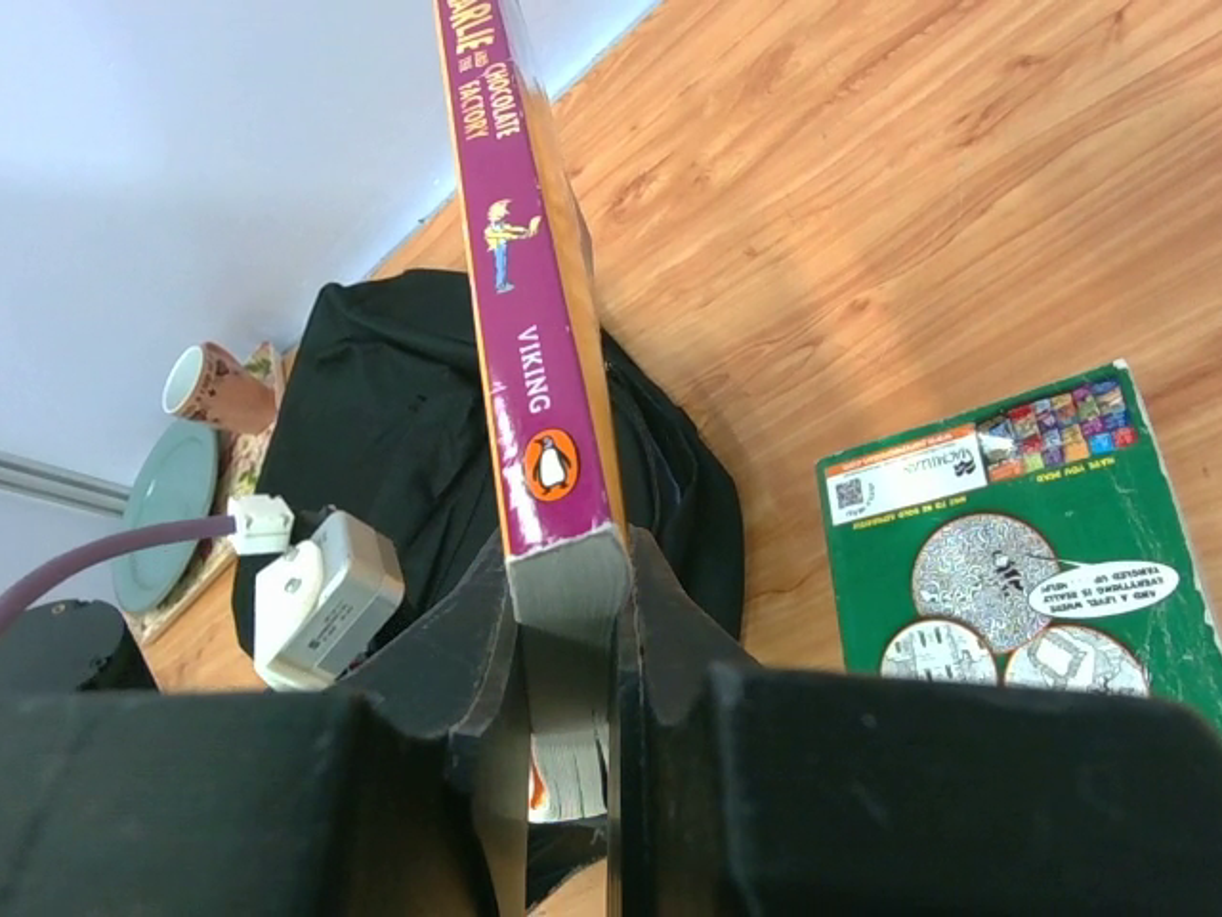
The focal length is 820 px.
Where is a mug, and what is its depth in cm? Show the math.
Pixel: (214, 392)
Edges: (212, 424), (233, 357)
Apparent size = √((233 − 212)² + (424 − 357)²) = 70 px
Real size ≈ 6.6 cm
Distance from the camera = focal length × real size ÷ apparent size = 820 × 6.6 ÷ 70 = 77.3 cm
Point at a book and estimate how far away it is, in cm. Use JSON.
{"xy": [1012, 554], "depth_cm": 31.2}
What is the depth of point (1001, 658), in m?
0.304
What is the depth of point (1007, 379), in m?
0.360
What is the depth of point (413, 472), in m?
0.513
